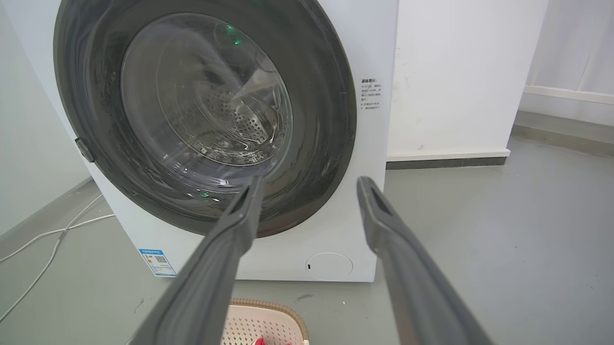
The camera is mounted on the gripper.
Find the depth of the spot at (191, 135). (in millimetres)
Roughly 483mm

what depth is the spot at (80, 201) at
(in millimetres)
Roughly 1143mm

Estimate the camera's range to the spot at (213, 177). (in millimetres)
Roughly 500mm

